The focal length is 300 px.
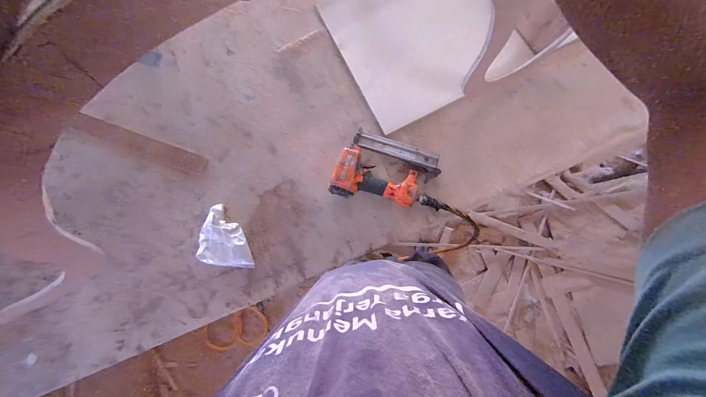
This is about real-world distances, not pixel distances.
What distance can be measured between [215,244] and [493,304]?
4.007 ft

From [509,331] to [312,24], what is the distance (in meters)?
1.401

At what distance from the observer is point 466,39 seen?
672 millimetres

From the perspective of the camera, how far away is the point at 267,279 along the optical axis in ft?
2.356

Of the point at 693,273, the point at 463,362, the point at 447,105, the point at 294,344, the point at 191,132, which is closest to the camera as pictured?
the point at 693,273

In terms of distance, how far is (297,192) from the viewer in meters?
0.729

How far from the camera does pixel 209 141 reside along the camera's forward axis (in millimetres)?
766

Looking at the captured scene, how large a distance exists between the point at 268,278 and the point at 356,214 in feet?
0.860

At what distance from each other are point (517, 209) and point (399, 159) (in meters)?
0.958

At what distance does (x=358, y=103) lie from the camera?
739 millimetres

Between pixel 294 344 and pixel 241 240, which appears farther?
pixel 241 240

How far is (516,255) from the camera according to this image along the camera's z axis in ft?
4.454

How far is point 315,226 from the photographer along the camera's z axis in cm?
72.3

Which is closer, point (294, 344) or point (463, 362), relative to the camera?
point (463, 362)

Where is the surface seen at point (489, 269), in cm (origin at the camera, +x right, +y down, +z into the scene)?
(63.8, 32.9, 138.2)

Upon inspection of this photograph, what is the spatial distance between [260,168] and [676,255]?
2.390ft

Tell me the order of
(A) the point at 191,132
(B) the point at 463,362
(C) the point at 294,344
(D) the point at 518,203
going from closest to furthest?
(B) the point at 463,362, (C) the point at 294,344, (A) the point at 191,132, (D) the point at 518,203

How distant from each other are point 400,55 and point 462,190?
0.363 m

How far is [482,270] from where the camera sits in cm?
138.9

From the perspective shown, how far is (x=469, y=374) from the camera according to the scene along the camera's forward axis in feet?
0.630

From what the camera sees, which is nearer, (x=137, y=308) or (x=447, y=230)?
(x=137, y=308)

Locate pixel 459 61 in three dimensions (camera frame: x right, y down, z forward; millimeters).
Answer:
(243, -313, 675)

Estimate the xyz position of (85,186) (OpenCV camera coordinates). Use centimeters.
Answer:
(-64.1, -2.8, 70.9)
